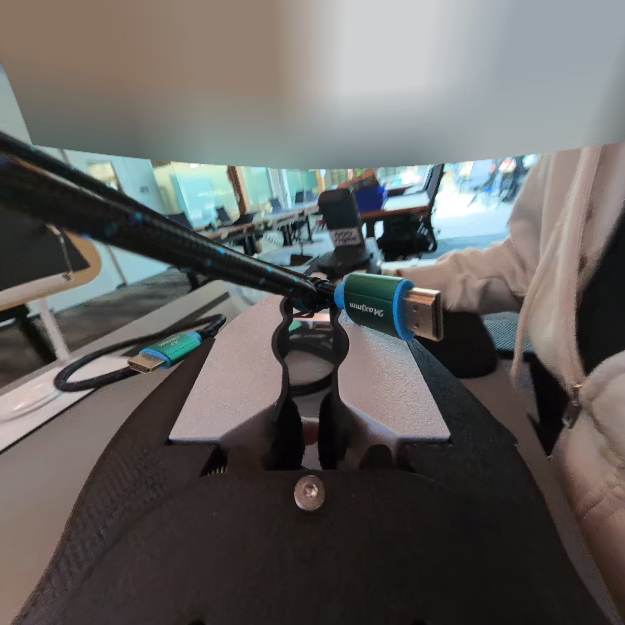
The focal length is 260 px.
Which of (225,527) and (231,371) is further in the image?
(231,371)

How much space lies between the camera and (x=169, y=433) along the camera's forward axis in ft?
0.21

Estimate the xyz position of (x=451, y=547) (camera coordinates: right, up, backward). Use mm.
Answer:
(23, -38, -43)

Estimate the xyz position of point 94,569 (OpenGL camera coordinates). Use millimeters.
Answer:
(-34, -40, -41)

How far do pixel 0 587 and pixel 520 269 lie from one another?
0.55 m

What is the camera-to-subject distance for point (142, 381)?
0.39m

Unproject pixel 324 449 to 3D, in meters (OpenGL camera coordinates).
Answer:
(0.010, -0.121, -0.232)

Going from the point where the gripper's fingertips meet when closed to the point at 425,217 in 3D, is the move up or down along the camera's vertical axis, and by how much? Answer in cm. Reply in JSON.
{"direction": "up", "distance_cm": 69.7}

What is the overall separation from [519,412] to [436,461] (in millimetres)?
251

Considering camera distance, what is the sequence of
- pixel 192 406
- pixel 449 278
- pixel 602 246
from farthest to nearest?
pixel 449 278, pixel 602 246, pixel 192 406

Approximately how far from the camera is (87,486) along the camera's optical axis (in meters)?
0.05

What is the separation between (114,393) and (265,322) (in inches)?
15.47

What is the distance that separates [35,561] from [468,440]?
12.25 inches

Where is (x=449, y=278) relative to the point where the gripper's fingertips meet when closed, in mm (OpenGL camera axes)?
(193, 38, -224)

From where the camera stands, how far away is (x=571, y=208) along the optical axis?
7.00 inches

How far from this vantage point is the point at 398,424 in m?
0.07

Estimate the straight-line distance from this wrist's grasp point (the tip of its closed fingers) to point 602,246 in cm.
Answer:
19.2

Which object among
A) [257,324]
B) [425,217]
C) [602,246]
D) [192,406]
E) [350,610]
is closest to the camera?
[350,610]

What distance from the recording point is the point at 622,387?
14.3 centimetres

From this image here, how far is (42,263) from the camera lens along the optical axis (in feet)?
1.24

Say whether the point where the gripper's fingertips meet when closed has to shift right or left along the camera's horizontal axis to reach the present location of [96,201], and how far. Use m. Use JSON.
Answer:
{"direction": "left", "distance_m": 0.034}

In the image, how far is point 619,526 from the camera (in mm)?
153

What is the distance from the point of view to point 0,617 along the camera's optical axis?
0.17 meters

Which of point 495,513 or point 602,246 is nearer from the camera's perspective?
point 495,513

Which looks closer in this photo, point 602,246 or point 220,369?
point 220,369

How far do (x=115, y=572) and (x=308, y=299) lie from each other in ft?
0.27

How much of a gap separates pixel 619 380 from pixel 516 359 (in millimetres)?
92
